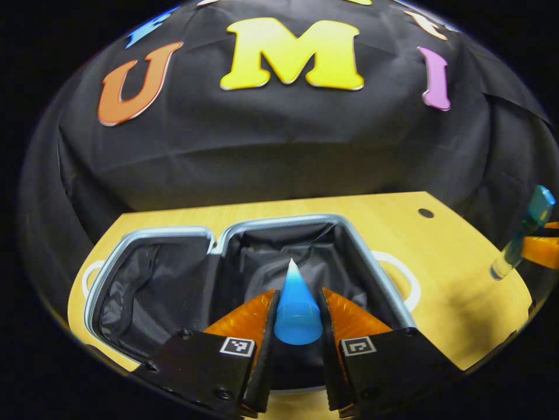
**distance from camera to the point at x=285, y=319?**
The point at x=285, y=319 sits about 4 in away.

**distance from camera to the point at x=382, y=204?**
The point at x=382, y=204 sits about 18 in away.

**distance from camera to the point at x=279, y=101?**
The point at x=279, y=101 sits about 13 in away.

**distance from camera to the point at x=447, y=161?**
The point at x=447, y=161 sits about 17 in away.

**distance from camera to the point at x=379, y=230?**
The point at x=379, y=230 sits about 15 in away.

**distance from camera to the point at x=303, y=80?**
The point at x=303, y=80 sits about 12 in away.

